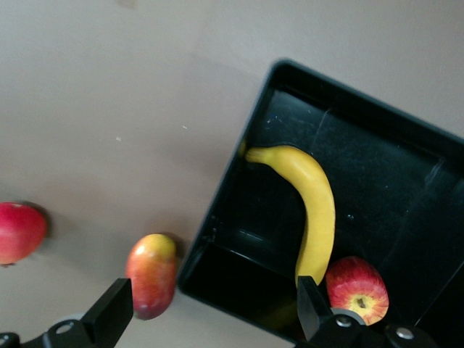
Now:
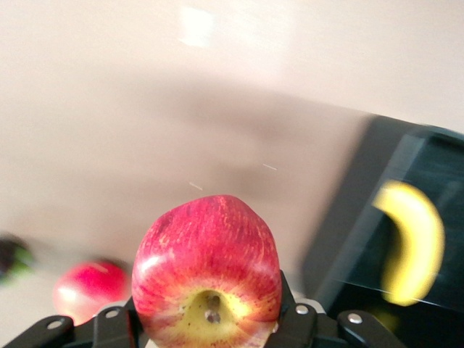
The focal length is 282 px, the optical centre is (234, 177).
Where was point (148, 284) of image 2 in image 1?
moved
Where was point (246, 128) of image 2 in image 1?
[163, 84]
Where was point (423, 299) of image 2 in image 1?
hidden
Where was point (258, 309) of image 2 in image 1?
moved
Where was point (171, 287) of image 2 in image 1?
moved
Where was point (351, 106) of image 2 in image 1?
[256, 74]
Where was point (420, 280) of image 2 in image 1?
[317, 260]
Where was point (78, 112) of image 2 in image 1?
[24, 53]
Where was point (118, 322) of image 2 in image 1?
on the gripper
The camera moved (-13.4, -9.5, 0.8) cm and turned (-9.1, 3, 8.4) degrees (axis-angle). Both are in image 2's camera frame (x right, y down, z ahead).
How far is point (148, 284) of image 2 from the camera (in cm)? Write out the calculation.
Match in image 1: it moved, so can't triangulate
Estimated depth ≈ 10.4 cm
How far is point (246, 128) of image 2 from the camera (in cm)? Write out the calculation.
Match in image 1: (163, 84)
Lens distortion: small
Without the rotation = (163, 84) rotated by (9.1, -3, -8.4) degrees = (124, 43)
Parallax in x = 124 − 246 = -122 px
Pixels from centre = 124 − 234 = -110 px
Depth = (focal length × move right − pixels from centre × move ahead) / parallax = (282 × (-13.4) − (-110) × 0.8) / (-122) = (-3778.8 − (-88)) / (-122) = -3690.8 / (-122) = 30.3 cm
